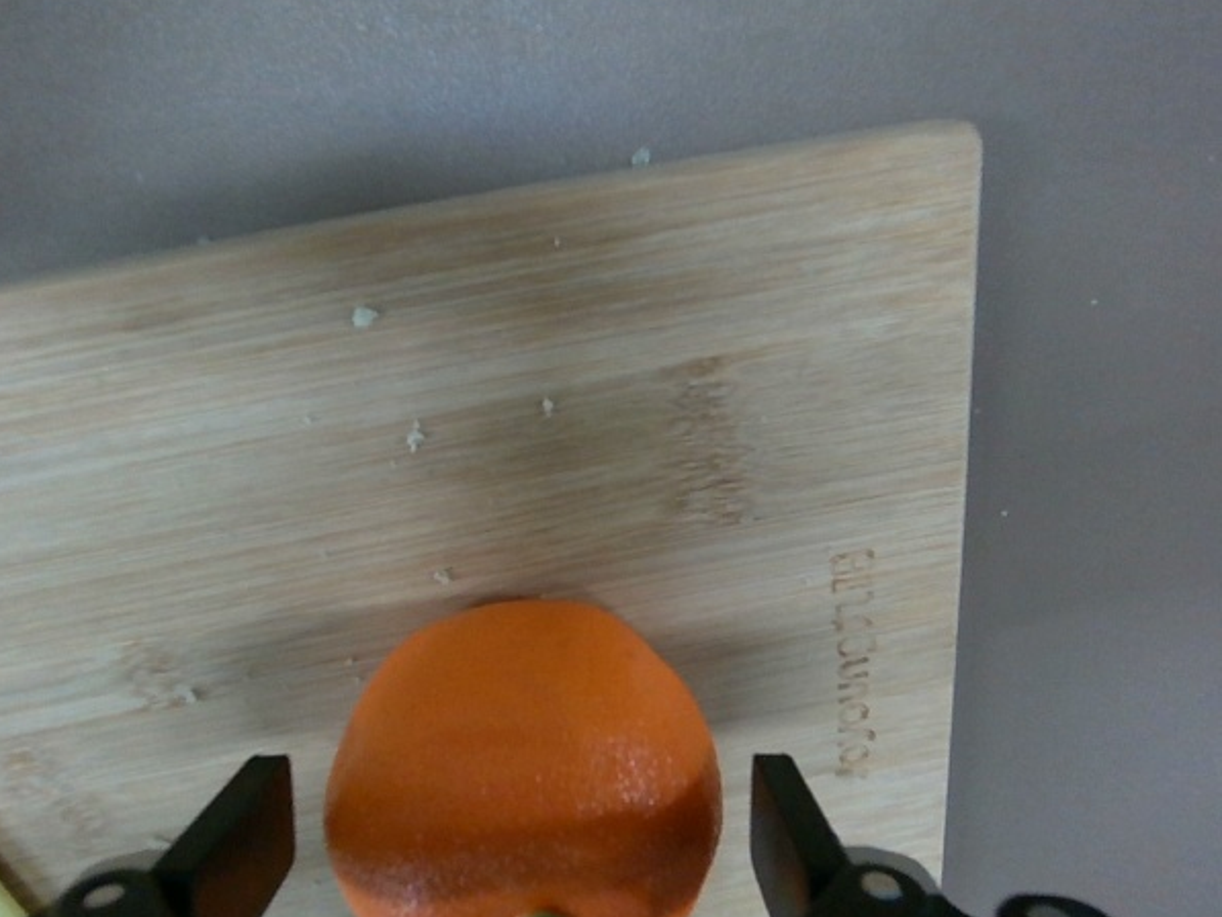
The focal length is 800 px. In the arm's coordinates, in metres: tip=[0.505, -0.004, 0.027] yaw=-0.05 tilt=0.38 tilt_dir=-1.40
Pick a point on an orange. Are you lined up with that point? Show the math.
Orange: pixel (522, 774)
Going straight down, the gripper lands at: (520, 712)
Gap right in the picture ~ 0.001 m
Gap up in the picture ~ 0.029 m (measured parallel to the ground, though from here the point appears below the landing spot)
Picture right, in the arm's axes = (cos(yaw), sin(yaw)) = (cos(-0.05), sin(-0.05)) = (0.999, -0.050)
Picture up, in the arm's axes = (-sin(yaw), cos(yaw)) = (0.050, 0.999)
Move = gap right * picture right + gap up * picture up = 0.001 * (0.999, -0.050) + 0.029 * (0.050, 0.999) = (0.002, 0.029) m
Target = tip + move = (0.505, -0.004) + (0.002, 0.029) = (0.507, 0.025) m
Distance to move = sqrt(0.002**2 + 0.029**2) = 0.029 m
Lined up (within 0.02 m)? 0.029 >= 0.02, so no
